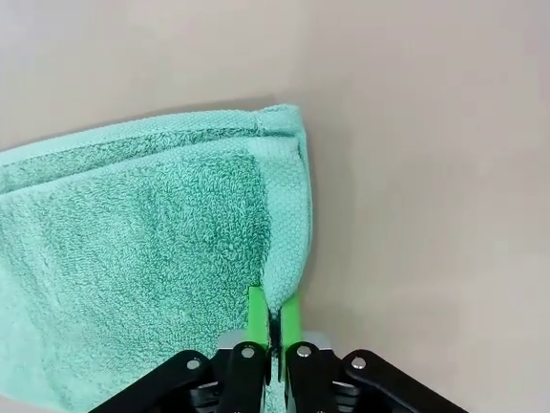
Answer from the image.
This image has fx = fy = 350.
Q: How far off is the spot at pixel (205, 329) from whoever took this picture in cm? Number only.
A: 15.8
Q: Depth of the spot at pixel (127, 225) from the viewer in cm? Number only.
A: 14.7
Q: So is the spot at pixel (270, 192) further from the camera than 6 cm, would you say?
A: yes
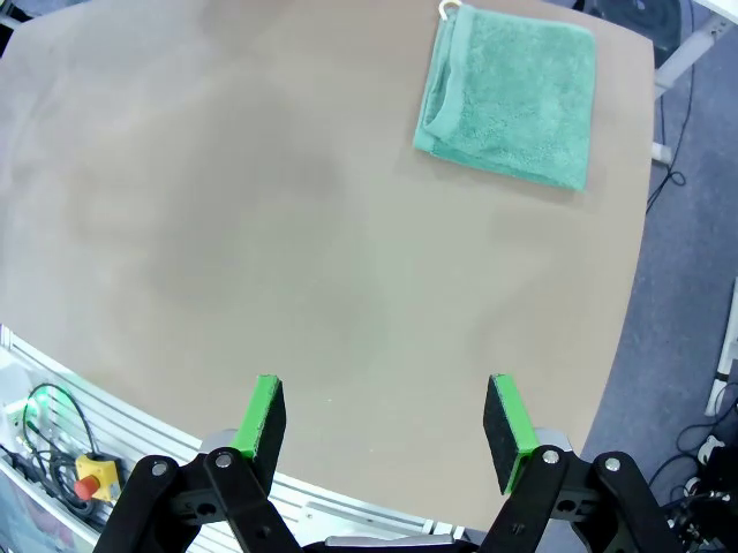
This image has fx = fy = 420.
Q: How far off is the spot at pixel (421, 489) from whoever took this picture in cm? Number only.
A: 40.6
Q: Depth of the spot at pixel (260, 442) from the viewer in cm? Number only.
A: 11.6
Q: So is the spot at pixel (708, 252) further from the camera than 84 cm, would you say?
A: yes
